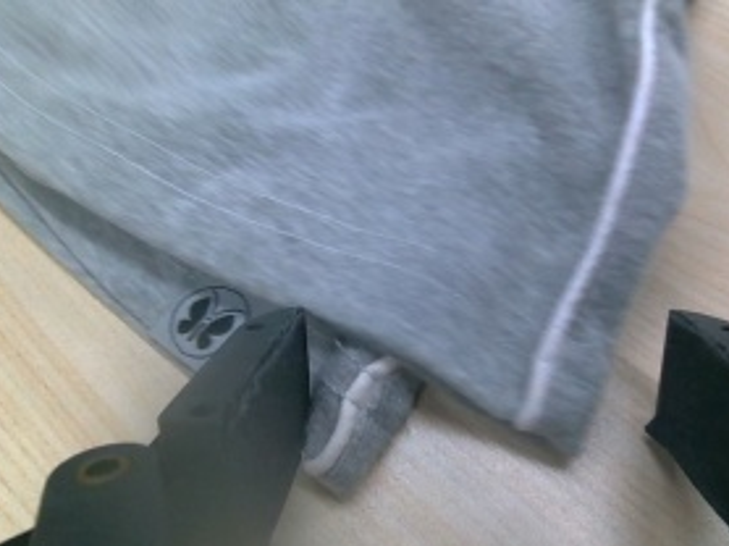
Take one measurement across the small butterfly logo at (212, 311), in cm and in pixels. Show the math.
True size ≈ 1.5 cm
Edges: (177, 347), (233, 291)
Apparent size = sqrt((233 - 177)^2 + (347 - 291)^2) = 79 px
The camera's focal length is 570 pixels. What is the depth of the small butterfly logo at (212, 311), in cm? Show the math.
Depth = focal length * true size / apparent size = 570 * 1.5 / 79 = 10.8 cm
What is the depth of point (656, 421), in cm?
10.5
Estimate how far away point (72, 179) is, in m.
0.121
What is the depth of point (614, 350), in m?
0.101
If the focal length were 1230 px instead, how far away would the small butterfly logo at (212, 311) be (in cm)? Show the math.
Depth = focal length * true size / apparent size = 1230 * 1.5 / 79 = 23.4 cm
